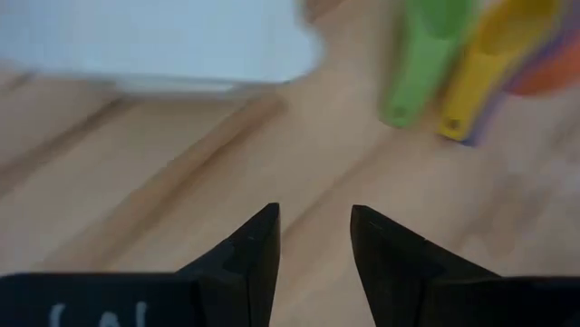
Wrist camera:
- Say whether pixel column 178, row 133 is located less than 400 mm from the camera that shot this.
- Yes.
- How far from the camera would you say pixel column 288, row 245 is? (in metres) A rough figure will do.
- It's about 0.23 m away.
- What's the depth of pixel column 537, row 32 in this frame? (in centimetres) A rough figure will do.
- 23 cm from the camera.
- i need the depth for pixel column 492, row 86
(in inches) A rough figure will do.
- Maybe 9 in.
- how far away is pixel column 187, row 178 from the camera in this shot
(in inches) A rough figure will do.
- About 8 in.
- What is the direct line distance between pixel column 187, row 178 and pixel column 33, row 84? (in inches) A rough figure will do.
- Around 4 in.
